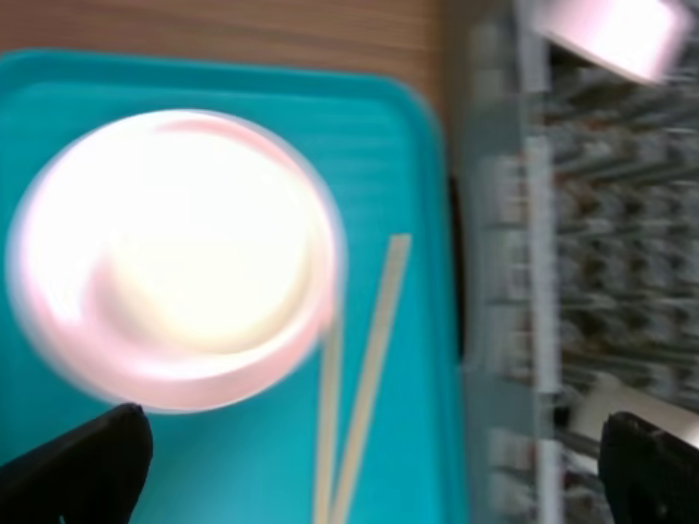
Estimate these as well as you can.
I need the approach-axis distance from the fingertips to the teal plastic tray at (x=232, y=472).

14.9cm

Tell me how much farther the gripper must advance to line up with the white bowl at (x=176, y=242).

20.7cm

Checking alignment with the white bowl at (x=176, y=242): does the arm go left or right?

Left

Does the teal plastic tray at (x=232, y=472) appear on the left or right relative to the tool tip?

Left

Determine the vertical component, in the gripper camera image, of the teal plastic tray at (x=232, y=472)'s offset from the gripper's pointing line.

19.2cm down

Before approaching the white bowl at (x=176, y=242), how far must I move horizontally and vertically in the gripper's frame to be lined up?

12.8cm left and 5.0cm down

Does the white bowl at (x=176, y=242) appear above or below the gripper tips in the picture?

Above

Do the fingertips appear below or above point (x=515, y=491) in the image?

Above

